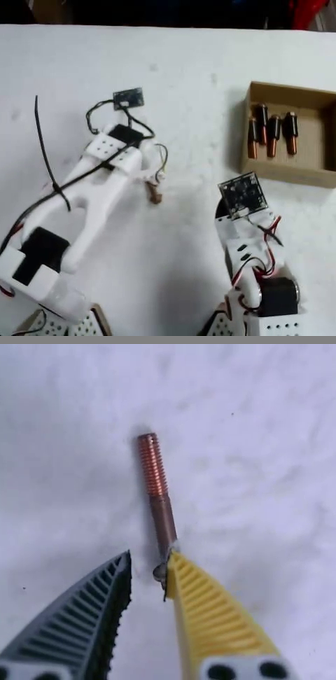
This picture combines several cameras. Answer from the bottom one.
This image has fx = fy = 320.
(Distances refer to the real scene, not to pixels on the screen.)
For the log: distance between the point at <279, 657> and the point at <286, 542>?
Straight line: 3.2 in.

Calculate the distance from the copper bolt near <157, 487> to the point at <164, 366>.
I get 1.9 in.

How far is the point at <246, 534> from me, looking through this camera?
Somewhere near 6.0 in.

